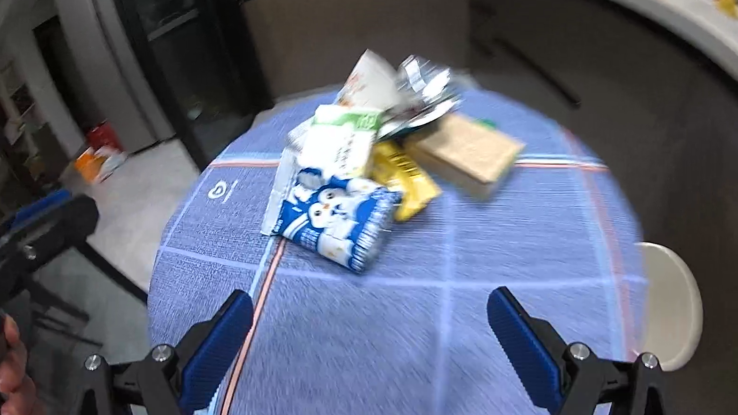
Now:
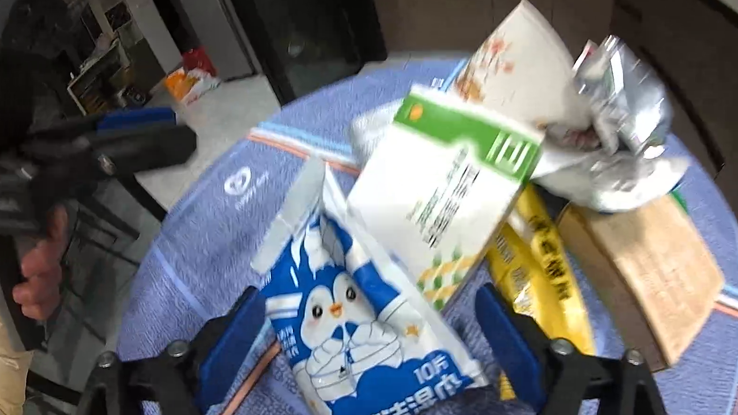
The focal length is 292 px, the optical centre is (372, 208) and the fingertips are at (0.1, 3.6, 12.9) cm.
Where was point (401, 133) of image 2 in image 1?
[319, 128]
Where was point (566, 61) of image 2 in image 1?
[391, 76]
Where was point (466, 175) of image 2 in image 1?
[351, 136]
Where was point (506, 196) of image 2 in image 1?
[369, 138]
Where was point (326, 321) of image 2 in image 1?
[324, 213]
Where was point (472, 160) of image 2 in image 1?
[352, 130]
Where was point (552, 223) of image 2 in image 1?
[403, 153]
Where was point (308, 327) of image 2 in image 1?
[316, 221]
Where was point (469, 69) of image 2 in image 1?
[344, 92]
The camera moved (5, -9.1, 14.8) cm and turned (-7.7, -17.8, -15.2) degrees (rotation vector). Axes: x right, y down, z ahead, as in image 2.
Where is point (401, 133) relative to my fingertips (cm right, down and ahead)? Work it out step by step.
In image 1: (319, 128)
Lens distortion: too large to triangulate
Depth by eye ≈ 15.4 cm
Right of the camera ≈ 1.6 cm
Down from the camera ≈ -4.1 cm
Offset = (right, down, depth) - fingertips = (1.6, -4.1, 15.4) - (0.1, 3.6, 12.9) = (1.5, -7.7, 2.5) cm
Between the fingers? no
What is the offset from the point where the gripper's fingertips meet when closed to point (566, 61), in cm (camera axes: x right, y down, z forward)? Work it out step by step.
In image 1: (391, 76)
Lens distortion: too large to triangulate
Depth by eye ≈ 12.8 cm
Right of the camera ≈ 11.6 cm
Down from the camera ≈ -8.8 cm
Offset = (right, down, depth) - fingertips = (11.6, -8.8, 12.8) - (0.1, 3.6, 12.9) = (11.5, -12.4, -0.1) cm
Between the fingers? no
